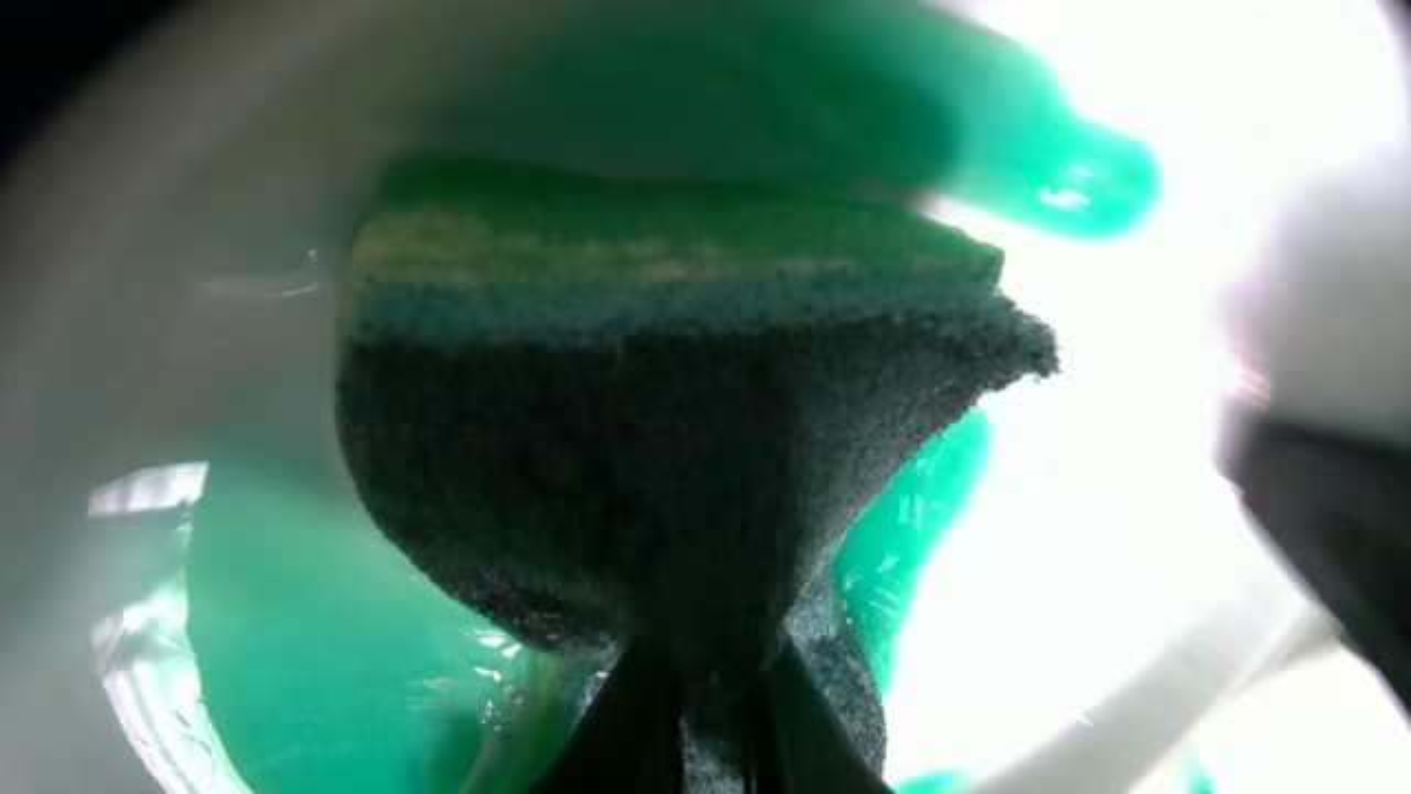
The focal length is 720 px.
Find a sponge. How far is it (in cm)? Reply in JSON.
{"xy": [658, 365], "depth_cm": 7.7}
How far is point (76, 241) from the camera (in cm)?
6.5
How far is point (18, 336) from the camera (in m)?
0.066
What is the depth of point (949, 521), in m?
0.116
